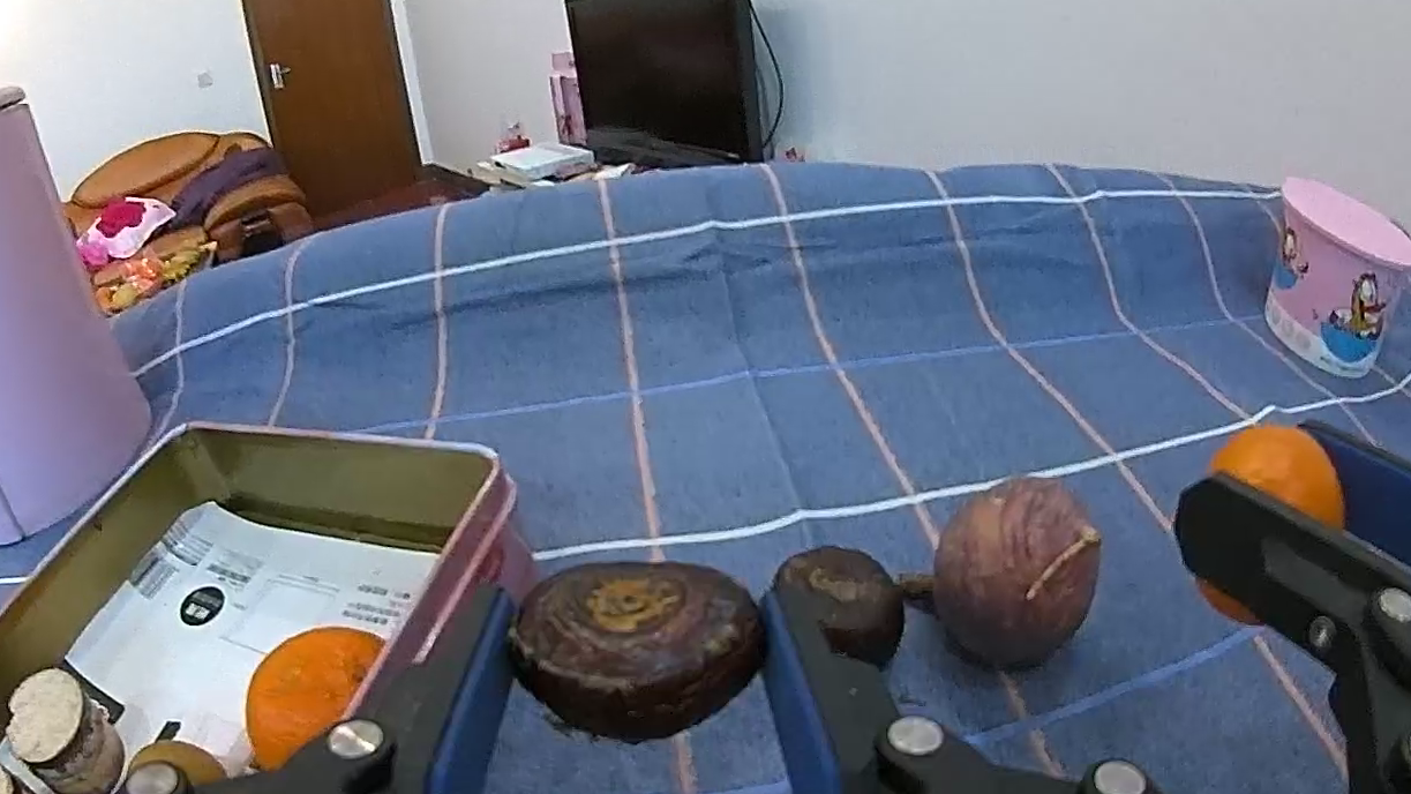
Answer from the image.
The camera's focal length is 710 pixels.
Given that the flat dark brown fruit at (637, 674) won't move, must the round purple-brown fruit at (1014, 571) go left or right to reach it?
Left.
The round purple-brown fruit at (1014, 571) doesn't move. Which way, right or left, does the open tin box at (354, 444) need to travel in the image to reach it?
Right.
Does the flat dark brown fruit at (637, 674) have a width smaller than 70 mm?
Yep.
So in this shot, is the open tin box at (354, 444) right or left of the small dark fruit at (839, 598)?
Left.
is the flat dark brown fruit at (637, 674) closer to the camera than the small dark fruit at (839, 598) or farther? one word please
Closer.
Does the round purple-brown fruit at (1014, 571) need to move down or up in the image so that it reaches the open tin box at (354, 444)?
Up.
